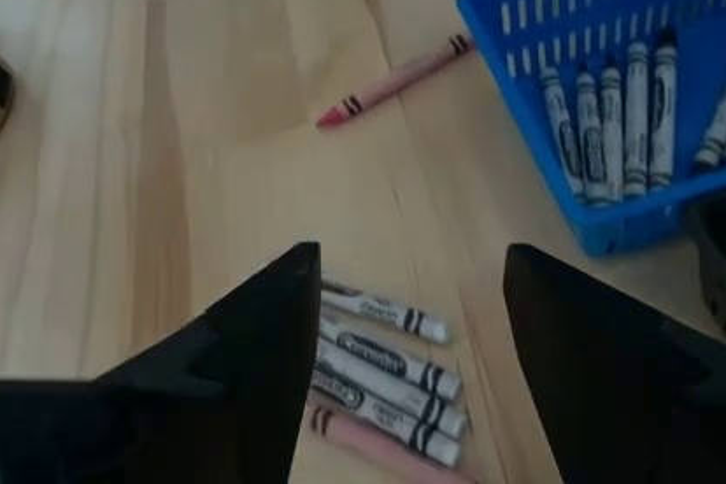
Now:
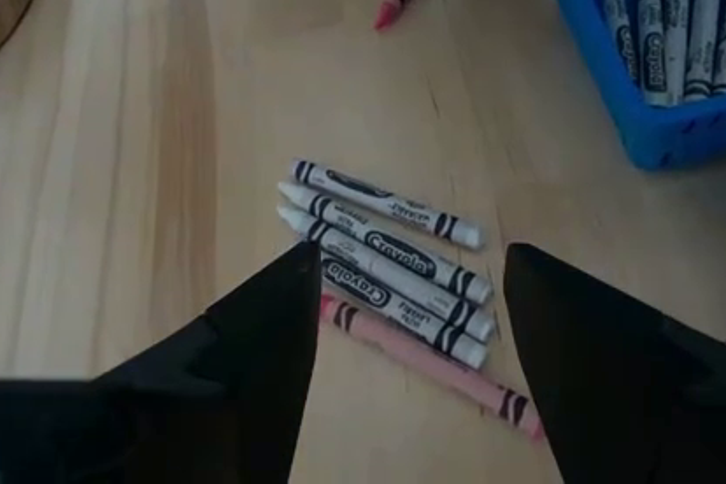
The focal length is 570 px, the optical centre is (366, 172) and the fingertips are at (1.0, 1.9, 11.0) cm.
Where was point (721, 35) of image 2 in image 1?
[652, 127]
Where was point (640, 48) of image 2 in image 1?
[581, 141]
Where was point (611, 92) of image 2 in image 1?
[555, 183]
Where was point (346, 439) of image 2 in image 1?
out of view
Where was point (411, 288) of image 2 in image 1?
[383, 387]
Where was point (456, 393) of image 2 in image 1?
out of view
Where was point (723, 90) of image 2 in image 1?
[658, 178]
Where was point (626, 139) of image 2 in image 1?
[575, 228]
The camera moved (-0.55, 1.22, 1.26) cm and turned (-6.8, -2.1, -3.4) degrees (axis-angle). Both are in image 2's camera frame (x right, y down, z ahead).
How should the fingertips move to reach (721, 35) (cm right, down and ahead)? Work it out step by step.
Same point in image 1: (652, 127)
Lens distortion: small
Without the rotation = (652, 127) rotated by (6.8, 2.1, 3.4) degrees = (688, 75)
Shift in y = 75 − 35 = 40 px
Pixels from centre = 75 − 172 = -97 px
Depth = (focal length × move down − pixels from centre × move ahead) / shift = (570 × 1.22 − (-97) × 1.26) / 40 = (695.4 − (-122.22)) / 40 = 817.62 / 40 = 20.4 cm
Right of the camera ≈ 12.9 cm
Down from the camera ≈ -5.0 cm
Offset = (right, down, depth) − fingertips = (12.9, -5.0, 20.4) − (1.0, 1.9, 11.0) = (11.9, -6.9, 9.4) cm
Is that point where the fingertips would close? no
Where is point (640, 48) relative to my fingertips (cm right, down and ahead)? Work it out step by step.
Same point in image 1: (581, 141)
Lens distortion: small
Without the rotation = (581, 141) rotated by (6.8, 2.1, 3.4) degrees = (612, 85)
Shift in y = 85 − 48 = 37 px
Pixels from centre = 85 − 172 = -87 px
Depth = (focal length × move down − pixels from centre × move ahead) / shift = (570 × 1.22 − (-87) × 1.26) / 37 = (695.4 − (-109.62)) / 37 = 805.02 / 37 = 21.8 cm
Right of the camera = (x − centre x) × depth / focal length = (640 − 366) × 21.8 / 570 = 10.5 cm
Down from the camera = (y − centre y) × depth / focal length = (48 − 172) × 21.8 / 570 = -4.7 cm
Offset = (right, down, depth) − fingertips = (10.5, -4.7, 21.8) − (1.0, 1.9, 11.0) = (9.5, -6.6, 10.8) cm
Is that point where the fingertips would close? no
